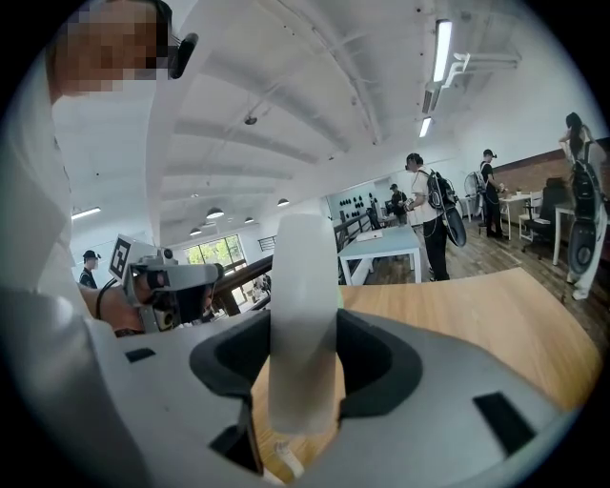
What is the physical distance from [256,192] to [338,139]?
426.9cm

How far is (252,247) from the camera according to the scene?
26.296 ft

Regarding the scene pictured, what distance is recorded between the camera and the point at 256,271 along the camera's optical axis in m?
0.796

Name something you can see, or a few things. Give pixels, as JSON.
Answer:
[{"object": "handset", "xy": [302, 305]}]

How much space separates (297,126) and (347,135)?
1.872 metres

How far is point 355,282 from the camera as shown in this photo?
81.04 inches

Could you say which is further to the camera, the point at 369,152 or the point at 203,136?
the point at 369,152

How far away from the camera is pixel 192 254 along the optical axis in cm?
579.2

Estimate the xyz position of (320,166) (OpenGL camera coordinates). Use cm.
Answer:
(70.4, 340.8, -603.4)

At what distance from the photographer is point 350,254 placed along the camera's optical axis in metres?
1.464

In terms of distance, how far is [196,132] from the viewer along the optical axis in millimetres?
2058

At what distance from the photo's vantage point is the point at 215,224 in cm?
621.1

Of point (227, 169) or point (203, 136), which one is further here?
point (227, 169)

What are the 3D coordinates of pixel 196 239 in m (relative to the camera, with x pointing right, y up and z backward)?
(-5.179, 0.096, -5.930)

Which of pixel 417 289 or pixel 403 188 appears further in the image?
pixel 403 188

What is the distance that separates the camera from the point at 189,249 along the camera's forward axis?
18.595ft

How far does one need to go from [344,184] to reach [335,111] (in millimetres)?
3363

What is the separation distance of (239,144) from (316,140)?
2.469 metres
